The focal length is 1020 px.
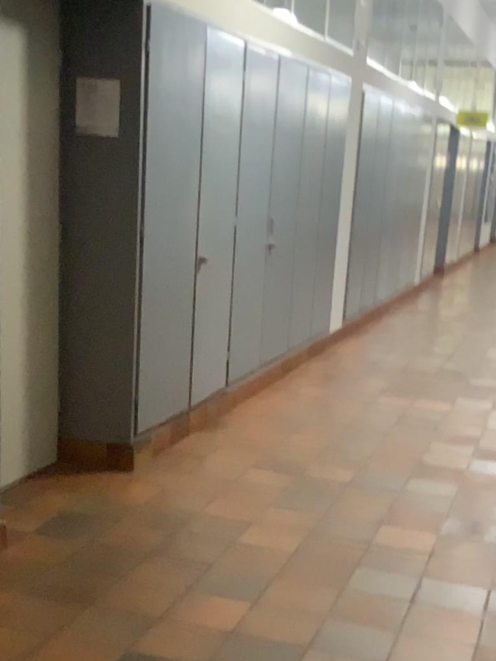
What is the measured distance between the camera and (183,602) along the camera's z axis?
3434 mm

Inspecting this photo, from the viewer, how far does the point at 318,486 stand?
4754 millimetres

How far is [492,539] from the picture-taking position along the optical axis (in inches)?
165

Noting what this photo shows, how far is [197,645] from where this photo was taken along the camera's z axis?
3120mm

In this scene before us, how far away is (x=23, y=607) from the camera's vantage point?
3.31m

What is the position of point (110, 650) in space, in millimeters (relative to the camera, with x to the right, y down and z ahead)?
(-420, 975, 3058)

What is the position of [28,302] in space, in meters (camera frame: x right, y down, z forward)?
(-0.99, -0.12, 4.64)

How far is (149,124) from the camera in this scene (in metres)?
4.73

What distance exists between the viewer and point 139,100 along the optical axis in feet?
15.4

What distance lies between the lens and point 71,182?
4.82 m

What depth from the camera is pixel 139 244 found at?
4785 mm
